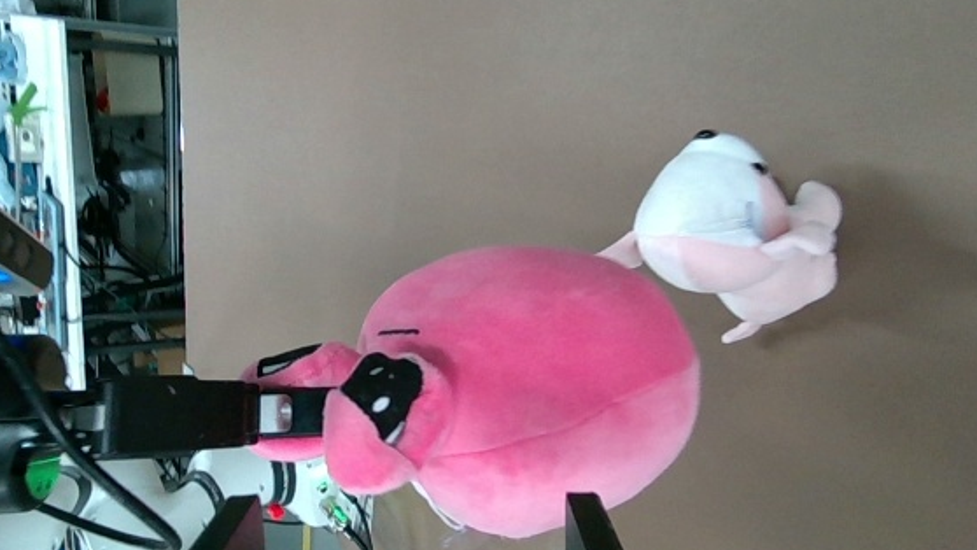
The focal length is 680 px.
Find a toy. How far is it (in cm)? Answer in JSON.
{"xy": [541, 382], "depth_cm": 25.2}
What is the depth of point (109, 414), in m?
0.279
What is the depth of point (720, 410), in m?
0.639
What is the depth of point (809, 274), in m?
0.526
